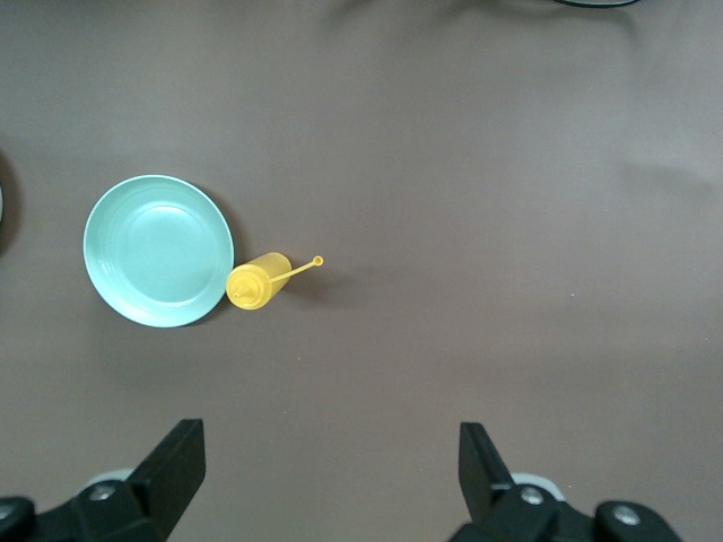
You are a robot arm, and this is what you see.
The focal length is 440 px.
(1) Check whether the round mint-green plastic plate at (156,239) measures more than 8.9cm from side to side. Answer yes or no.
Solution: Yes.
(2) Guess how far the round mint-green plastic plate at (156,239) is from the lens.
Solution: Roughly 582mm.
